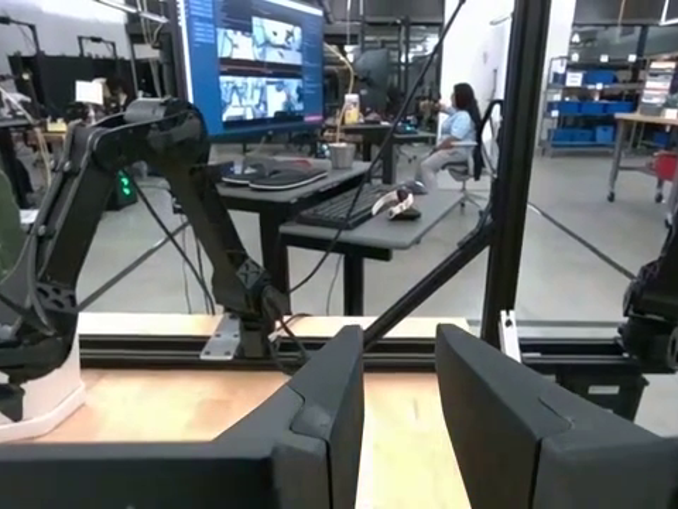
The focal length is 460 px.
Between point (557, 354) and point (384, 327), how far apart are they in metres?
0.275

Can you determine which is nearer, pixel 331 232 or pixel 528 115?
pixel 528 115

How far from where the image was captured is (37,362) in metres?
0.389

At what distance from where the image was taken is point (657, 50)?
16.652 feet

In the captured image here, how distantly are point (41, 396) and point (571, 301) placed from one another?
9.208 feet

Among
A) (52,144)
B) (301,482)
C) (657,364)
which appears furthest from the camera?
(52,144)

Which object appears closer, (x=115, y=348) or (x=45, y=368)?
(x=45, y=368)

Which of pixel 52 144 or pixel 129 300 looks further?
pixel 52 144

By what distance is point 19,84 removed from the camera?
4.317m

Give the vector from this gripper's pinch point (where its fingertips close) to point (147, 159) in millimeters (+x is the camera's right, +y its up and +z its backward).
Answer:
(-207, 117, -360)

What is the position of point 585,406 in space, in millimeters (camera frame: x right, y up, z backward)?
(35, -22, -64)

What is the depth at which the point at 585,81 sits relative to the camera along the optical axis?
541.5 cm

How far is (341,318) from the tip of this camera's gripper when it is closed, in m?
0.720

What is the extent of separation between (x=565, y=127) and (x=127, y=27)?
537.3cm

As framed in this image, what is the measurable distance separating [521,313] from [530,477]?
109.77 inches

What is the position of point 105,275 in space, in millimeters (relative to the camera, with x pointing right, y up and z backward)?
(-1658, -146, -3286)

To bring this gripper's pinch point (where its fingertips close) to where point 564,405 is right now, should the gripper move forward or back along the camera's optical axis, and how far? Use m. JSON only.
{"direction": "back", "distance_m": 0.045}

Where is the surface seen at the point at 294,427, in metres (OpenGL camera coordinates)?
(-0.006, -0.023, -0.061)

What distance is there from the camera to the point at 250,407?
615 millimetres

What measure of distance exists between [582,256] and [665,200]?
86.55 inches

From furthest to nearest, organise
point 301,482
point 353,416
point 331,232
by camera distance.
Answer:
point 331,232 → point 353,416 → point 301,482

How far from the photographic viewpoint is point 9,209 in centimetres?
54.0

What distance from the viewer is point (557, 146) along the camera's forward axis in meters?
5.810

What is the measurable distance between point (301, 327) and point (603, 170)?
20.019ft

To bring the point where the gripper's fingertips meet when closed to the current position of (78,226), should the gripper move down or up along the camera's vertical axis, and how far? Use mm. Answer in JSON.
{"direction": "up", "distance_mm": 45}

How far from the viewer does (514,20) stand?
1.751ft

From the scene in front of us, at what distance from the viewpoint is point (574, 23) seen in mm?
5312
